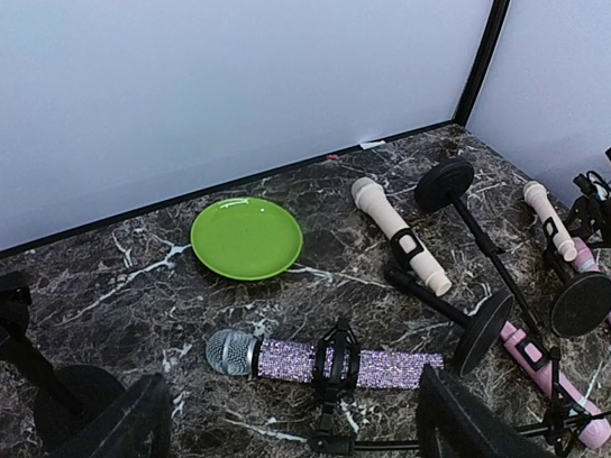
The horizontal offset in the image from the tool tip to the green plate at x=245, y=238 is 5.9 cm to the left.
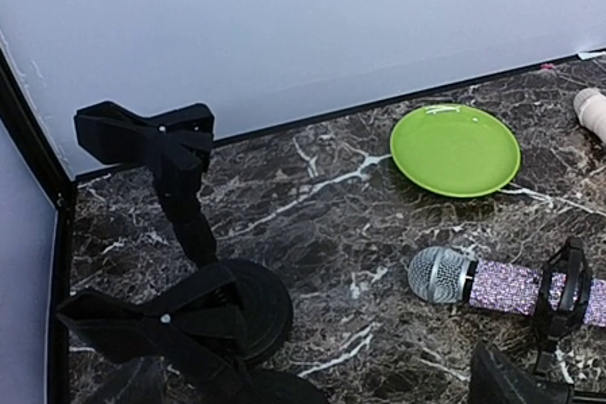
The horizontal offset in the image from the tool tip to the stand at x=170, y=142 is 7.4 cm to the left.
